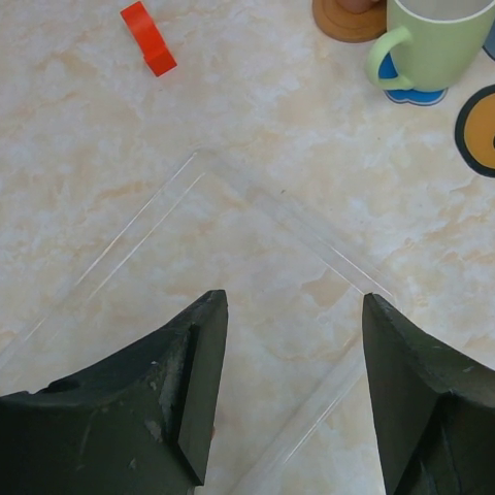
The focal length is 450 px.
With x growing to the right, is centre_x minus the blue coaster @ (x=424, y=98)'s x less than zero?
Options: yes | no
yes
A hand reaching in from which edge of the photo is more likely to knock the blue coaster @ (x=424, y=98), left or right?
Options: right | left
right
The pale green cup should sit in the middle of the final image. Adding canvas is not allowed, only trimming: which side, left or right?
Options: left | right
left
